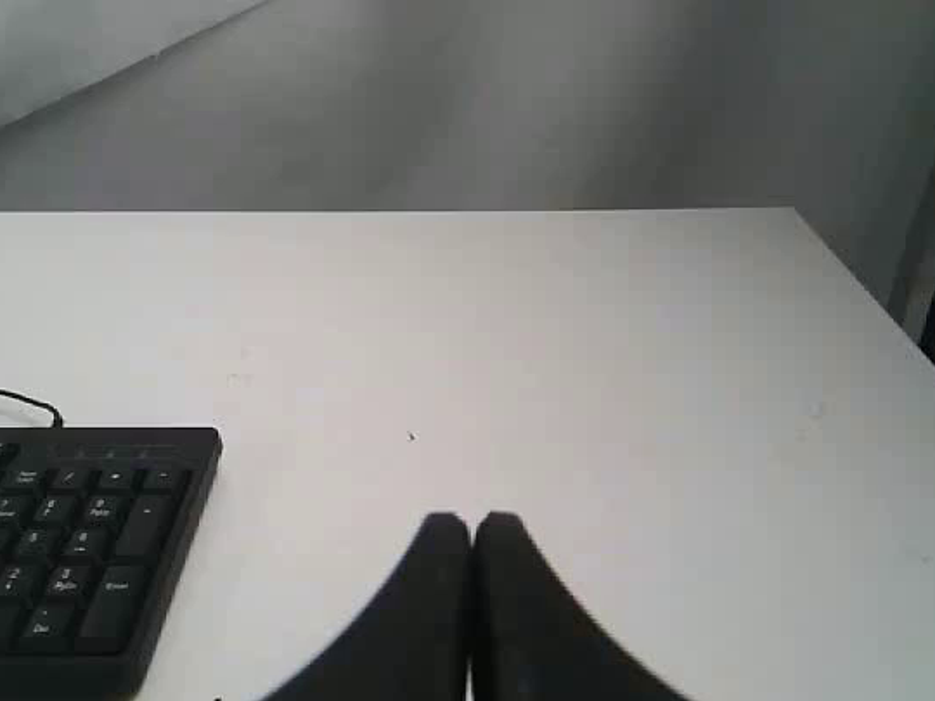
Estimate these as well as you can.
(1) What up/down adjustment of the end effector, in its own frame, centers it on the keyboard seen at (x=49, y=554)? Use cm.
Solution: Down: 10.4 cm
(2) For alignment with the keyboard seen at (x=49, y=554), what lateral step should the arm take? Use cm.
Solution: Left: 15.7 cm
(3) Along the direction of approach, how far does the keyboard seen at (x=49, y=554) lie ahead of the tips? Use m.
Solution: 0.186 m
